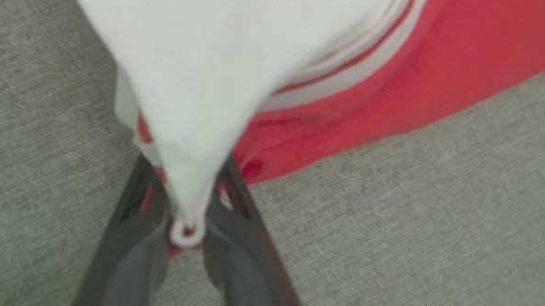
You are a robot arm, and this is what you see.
**Question:** The surface at (x=312, y=122) further away than the surface at (x=373, y=241)? Write 1 for yes and 0 for no.
**Answer:** 0

**Question:** The surface at (x=24, y=282) further away than the surface at (x=362, y=261)? Write 1 for yes and 0 for no.
**Answer:** 0

**Question:** The surface at (x=447, y=79) further away than the surface at (x=526, y=108)? Write 1 for yes and 0 for no.
**Answer:** 0

